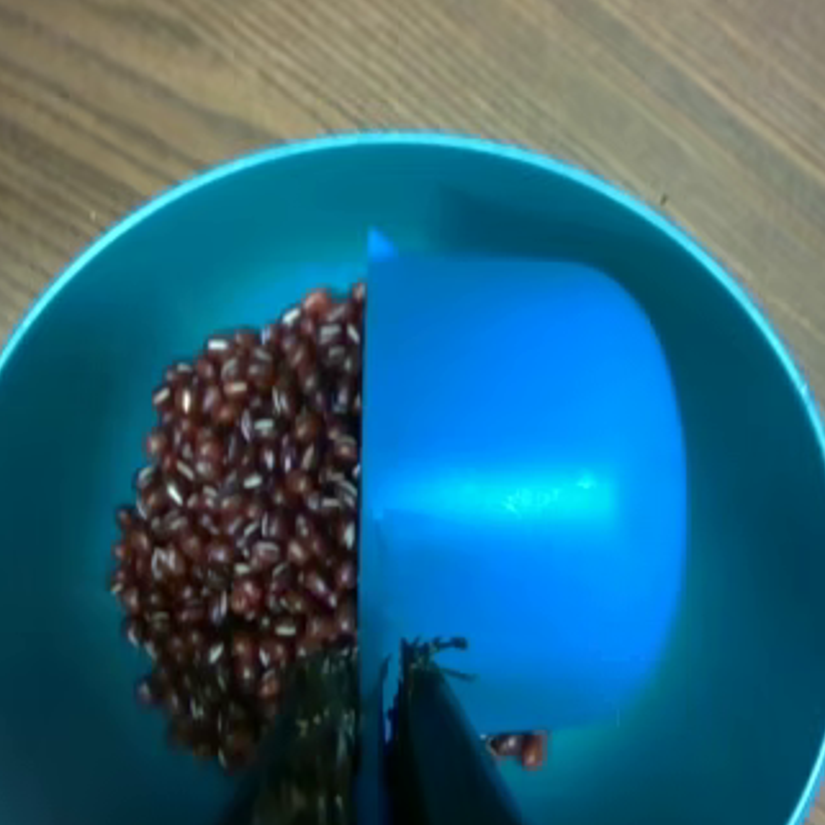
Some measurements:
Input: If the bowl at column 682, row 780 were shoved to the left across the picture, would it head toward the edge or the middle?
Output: The middle
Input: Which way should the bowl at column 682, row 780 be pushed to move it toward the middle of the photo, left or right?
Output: Left
